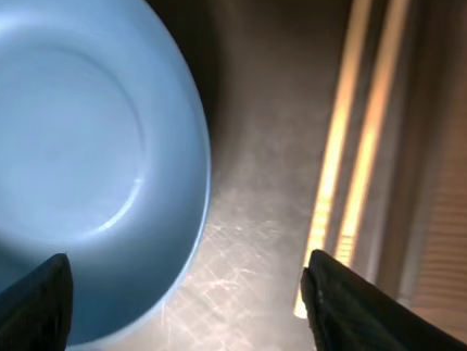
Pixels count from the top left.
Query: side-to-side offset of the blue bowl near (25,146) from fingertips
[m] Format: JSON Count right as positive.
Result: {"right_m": -0.092}
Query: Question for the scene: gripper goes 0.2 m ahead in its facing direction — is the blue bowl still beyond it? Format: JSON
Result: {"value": false}
